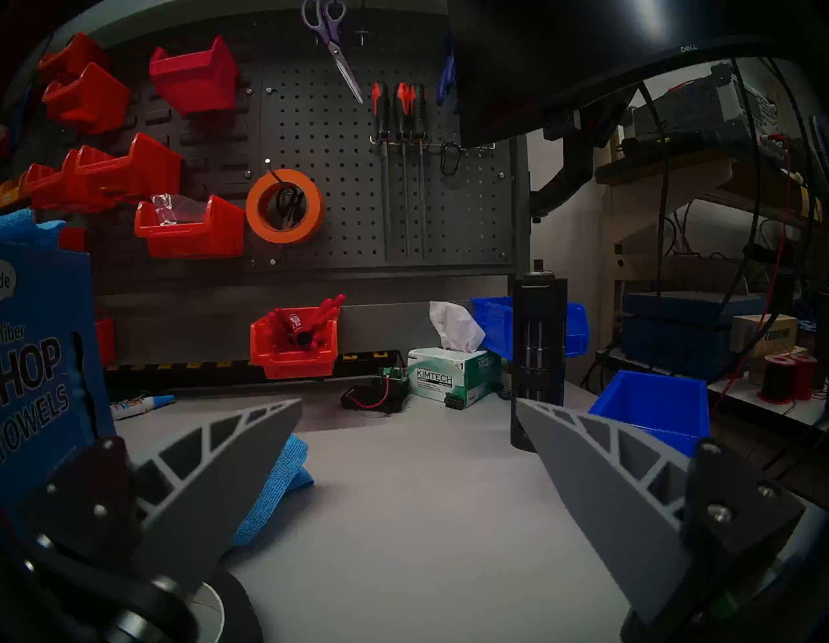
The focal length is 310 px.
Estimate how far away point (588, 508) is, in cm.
7.2
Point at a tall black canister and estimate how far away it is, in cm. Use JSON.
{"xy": [538, 358], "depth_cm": 33.2}
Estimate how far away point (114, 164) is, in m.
0.327
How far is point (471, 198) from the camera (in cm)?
57.3
